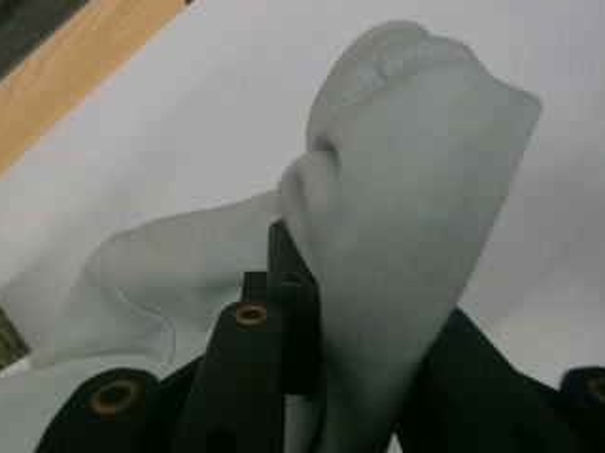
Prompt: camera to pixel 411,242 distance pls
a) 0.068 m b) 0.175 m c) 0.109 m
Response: a

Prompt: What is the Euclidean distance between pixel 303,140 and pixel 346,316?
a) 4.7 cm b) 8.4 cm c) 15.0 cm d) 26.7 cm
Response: d

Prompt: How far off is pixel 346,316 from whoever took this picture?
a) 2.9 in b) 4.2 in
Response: a

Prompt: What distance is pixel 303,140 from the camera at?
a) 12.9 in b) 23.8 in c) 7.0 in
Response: a

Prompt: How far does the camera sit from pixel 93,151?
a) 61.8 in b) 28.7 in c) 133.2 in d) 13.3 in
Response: d

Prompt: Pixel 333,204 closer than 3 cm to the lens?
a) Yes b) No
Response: b

